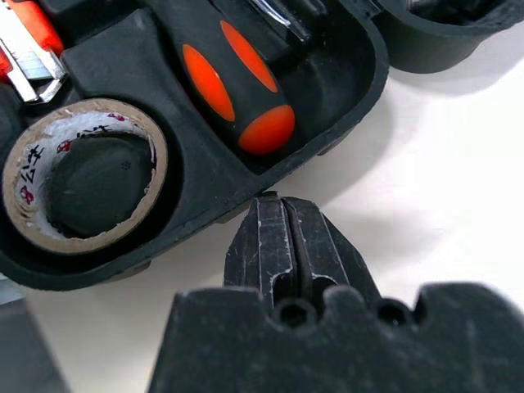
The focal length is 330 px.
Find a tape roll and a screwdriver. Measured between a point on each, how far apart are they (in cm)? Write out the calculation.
Tape roll: at (44, 143), depth ~ 12.4 cm
Screwdriver: at (239, 89), depth ~ 12.0 cm
Difference across the image ~ 7.8 cm
Depth difference = 12.4 - 12.0 = 0.4 cm
Total distance = sqrt(difference across the image**2 + depth difference**2) = sqrt(7.8**2 + 0.4**2) = 7.8 cm
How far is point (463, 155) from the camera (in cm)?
13.1
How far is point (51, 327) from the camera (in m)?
0.117
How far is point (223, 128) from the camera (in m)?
0.123
